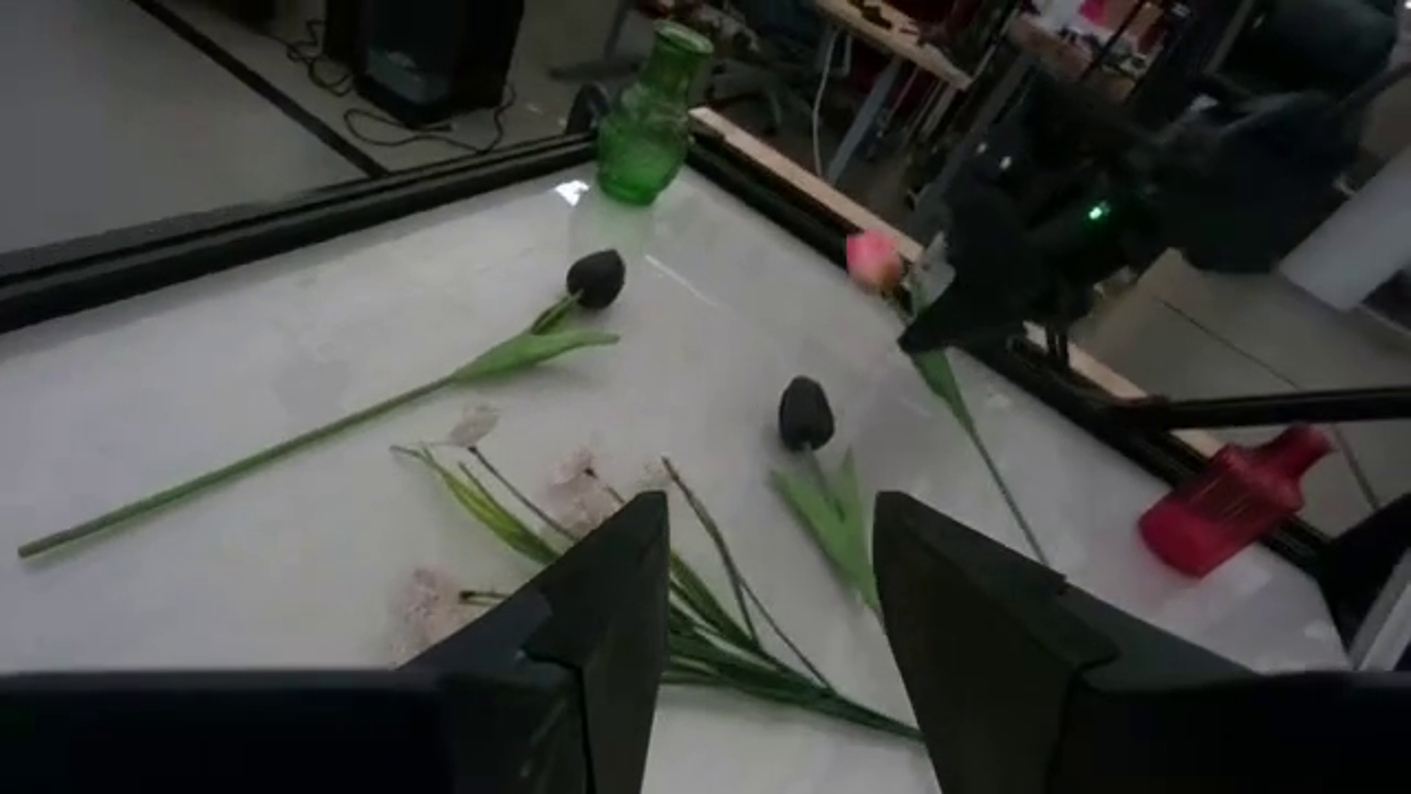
* **the red vase at pixel column 1213, row 517 breadth:** 60 mm
